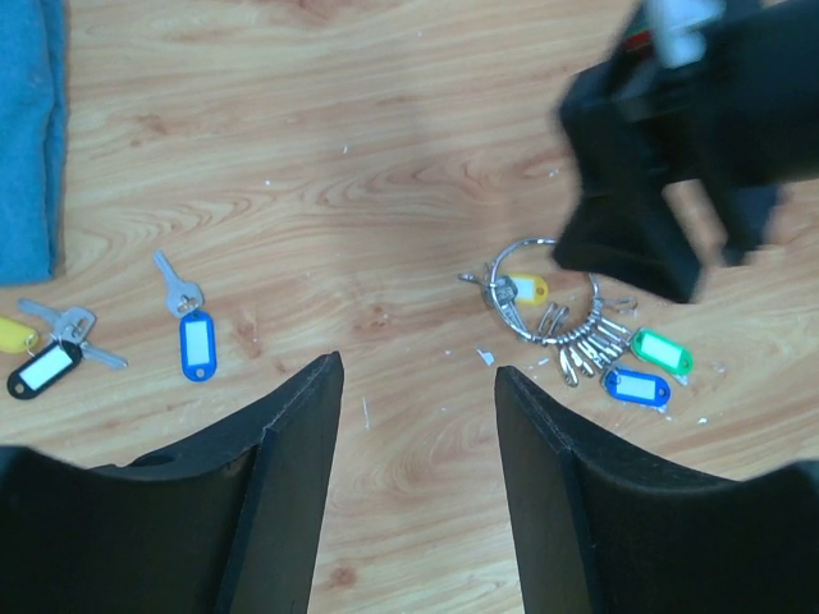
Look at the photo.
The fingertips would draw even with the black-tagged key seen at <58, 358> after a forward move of 10cm.
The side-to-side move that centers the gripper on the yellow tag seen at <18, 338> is 27cm left.
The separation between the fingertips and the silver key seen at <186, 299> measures 25cm.
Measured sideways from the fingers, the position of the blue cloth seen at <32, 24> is 28cm left.
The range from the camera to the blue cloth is 35cm.
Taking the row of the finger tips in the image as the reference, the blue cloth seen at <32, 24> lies above it.
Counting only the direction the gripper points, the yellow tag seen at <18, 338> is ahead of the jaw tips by 11cm.
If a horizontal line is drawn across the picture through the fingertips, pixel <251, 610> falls below it.
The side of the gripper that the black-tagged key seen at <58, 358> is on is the left.
